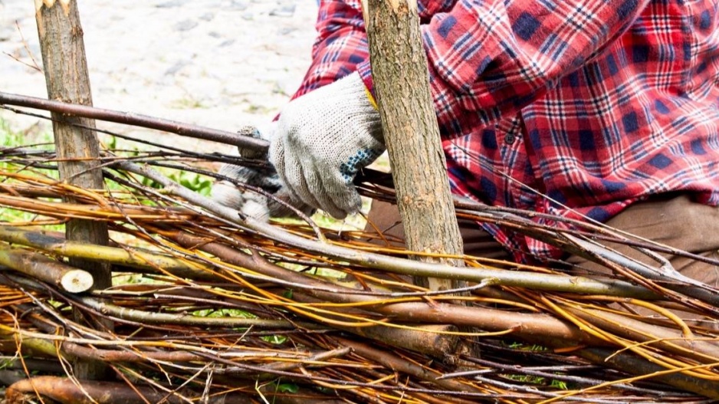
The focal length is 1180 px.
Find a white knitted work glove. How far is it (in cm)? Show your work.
Location: (327, 145)
Edge pixels: (310, 205), (347, 76)
Size in the image = √((347 - 310)² + (205 - 76)²) = 134 px
Real size ≈ 13.0 cm
Distance = focal length · real size / size in the image = 1180 · 13.0 / 134 = 114.5 cm
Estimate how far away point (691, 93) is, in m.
1.309
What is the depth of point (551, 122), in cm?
125.8
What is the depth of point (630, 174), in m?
1.243
